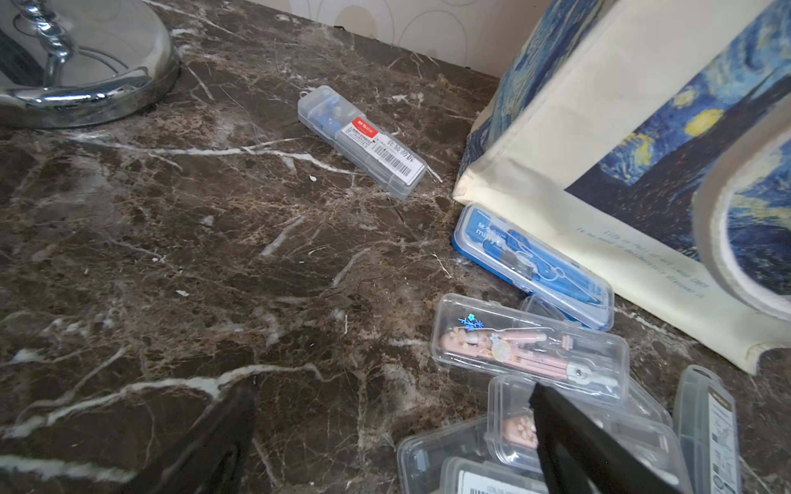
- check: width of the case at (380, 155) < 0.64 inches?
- No.
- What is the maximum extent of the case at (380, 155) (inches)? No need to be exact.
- About 5 inches, I think.
